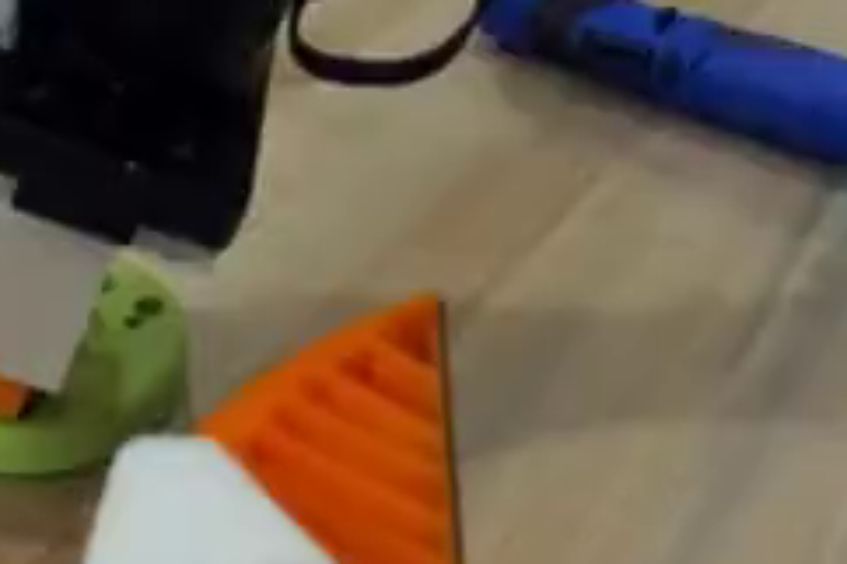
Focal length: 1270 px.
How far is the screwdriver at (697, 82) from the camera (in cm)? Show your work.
True size: about 4.5 cm
Edges: (686, 117), (718, 21)
Size in pixels = sqrt((718 - 686)^2 + (117 - 21)^2) = 101 px
Depth = focal length * true size / size in pixels = 1270 * 4.5 / 101 = 56.6 cm
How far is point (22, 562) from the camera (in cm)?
34.3
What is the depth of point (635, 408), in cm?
43.1
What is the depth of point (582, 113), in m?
0.587
